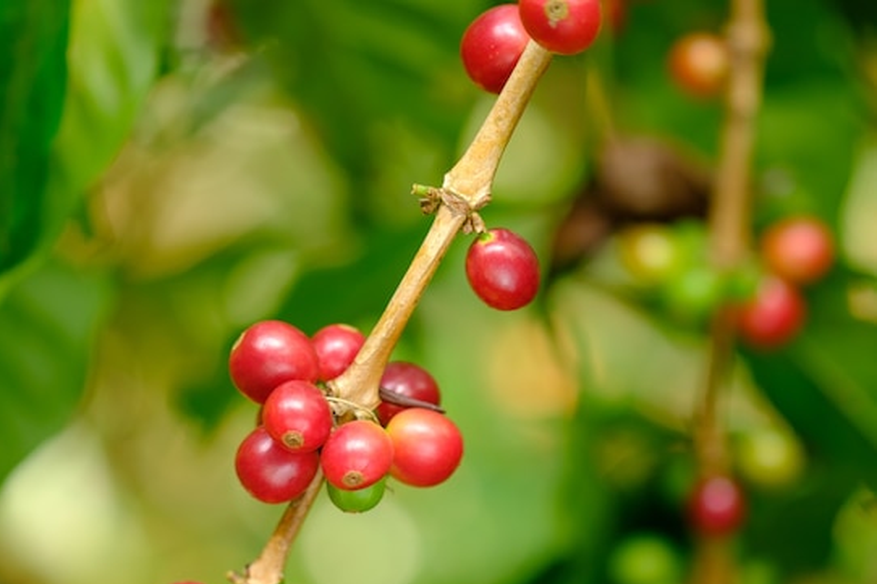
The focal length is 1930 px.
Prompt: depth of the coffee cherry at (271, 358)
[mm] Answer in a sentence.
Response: The coffee cherry at (271, 358) sits 284 millimetres from the camera.

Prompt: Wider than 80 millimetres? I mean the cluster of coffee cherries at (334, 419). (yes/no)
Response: no

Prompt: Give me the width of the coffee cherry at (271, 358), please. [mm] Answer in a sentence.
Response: The true width of the coffee cherry at (271, 358) is 13 millimetres.

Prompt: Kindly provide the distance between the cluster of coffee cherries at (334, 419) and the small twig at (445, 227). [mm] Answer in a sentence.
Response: The vector from the cluster of coffee cherries at (334, 419) to the small twig at (445, 227) has a length of 33 millimetres.

